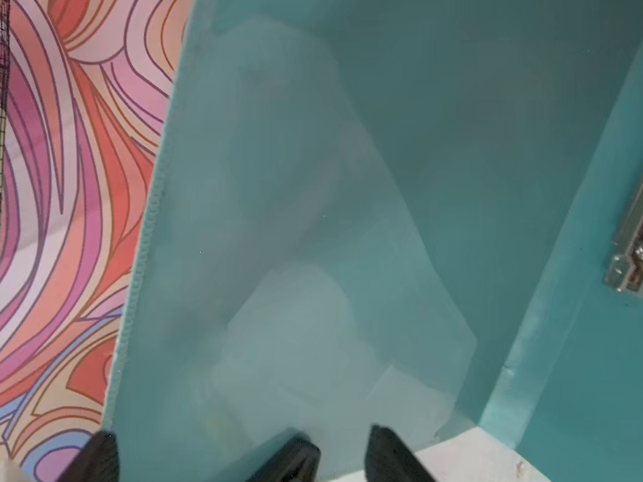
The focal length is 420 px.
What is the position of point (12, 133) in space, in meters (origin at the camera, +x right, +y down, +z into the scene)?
(-0.395, -0.128, 0.466)

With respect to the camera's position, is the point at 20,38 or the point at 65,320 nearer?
the point at 20,38

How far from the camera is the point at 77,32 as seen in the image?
0.494 metres

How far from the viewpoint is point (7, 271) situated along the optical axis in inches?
19.28

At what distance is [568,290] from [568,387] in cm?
4.8

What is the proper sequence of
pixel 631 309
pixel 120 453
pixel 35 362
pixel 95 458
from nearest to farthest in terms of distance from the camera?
1. pixel 95 458
2. pixel 120 453
3. pixel 631 309
4. pixel 35 362

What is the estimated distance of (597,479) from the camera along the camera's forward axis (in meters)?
0.249

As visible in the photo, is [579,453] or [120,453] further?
[579,453]

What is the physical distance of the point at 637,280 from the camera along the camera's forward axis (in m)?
0.236

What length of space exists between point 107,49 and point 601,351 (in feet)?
1.946

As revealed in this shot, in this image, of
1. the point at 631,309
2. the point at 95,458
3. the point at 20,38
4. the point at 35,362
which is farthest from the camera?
the point at 35,362

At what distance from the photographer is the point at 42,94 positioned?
479mm

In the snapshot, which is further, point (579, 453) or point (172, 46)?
point (172, 46)

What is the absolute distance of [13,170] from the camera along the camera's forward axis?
473 mm

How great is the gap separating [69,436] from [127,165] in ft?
1.277

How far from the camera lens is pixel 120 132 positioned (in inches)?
21.87

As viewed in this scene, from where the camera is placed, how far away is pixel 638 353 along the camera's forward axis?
0.236 m

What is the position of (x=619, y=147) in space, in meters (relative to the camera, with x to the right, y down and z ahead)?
(0.138, -0.043, 0.234)

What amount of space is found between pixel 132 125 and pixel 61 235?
0.179 meters

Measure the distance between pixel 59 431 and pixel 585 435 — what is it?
24.80 inches

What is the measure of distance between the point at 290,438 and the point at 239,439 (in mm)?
27

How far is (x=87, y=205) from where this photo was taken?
542 mm

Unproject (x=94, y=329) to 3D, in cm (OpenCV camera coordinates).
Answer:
(-33.9, 12.4, 58.0)
